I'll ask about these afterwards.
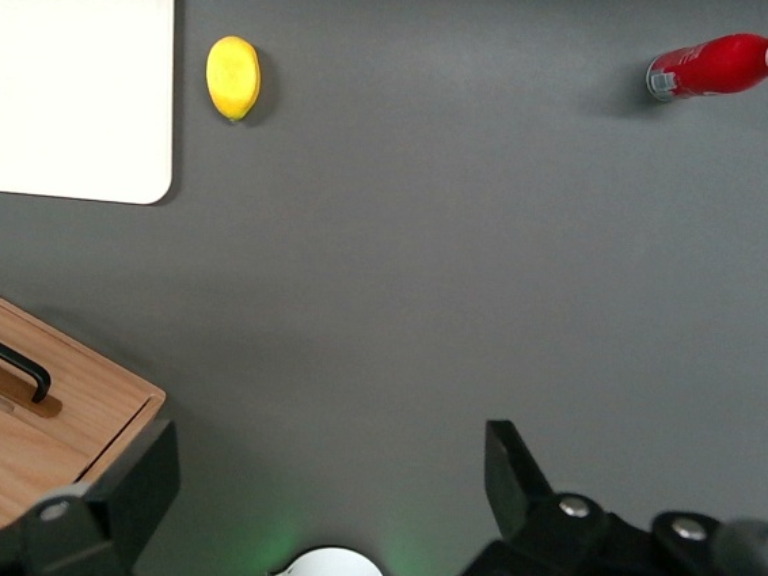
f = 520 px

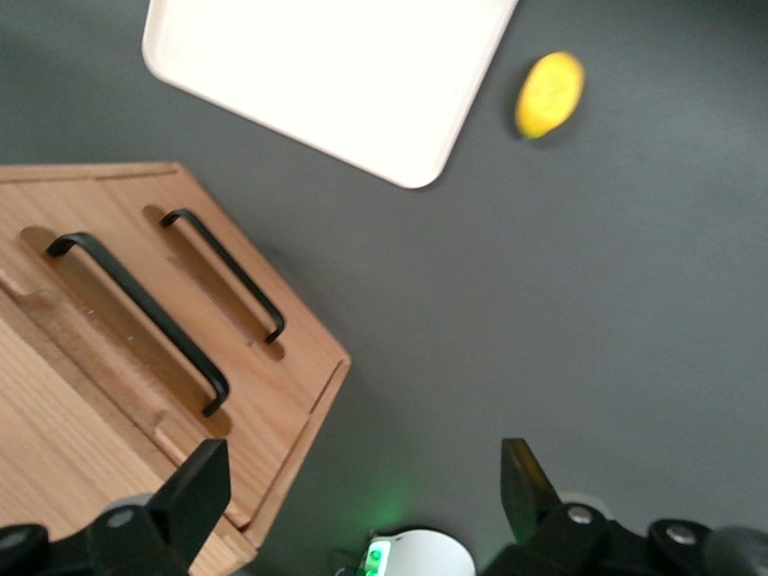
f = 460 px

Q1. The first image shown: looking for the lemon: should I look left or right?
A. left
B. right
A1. A

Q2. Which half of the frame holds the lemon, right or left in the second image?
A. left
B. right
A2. B

